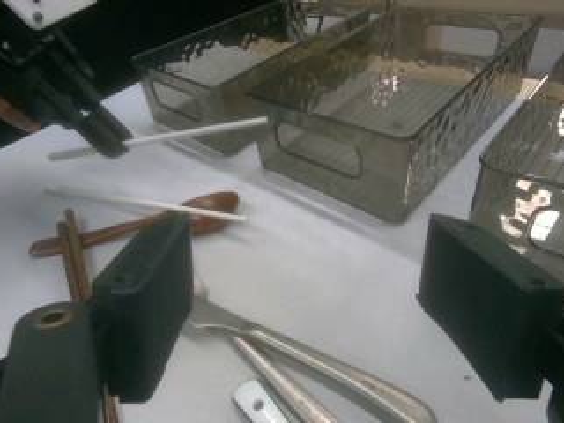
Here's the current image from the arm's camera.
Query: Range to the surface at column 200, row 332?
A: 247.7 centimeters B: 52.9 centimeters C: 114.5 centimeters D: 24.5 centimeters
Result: D
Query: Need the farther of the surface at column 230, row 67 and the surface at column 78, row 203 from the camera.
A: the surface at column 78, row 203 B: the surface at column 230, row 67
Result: B
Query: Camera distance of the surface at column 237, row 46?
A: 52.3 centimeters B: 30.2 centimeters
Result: A
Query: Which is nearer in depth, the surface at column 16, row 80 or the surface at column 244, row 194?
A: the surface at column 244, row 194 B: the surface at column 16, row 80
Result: B
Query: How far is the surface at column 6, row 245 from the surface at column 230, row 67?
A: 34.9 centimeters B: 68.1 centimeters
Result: A
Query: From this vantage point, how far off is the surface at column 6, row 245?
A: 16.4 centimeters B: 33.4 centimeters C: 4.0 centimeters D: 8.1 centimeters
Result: B
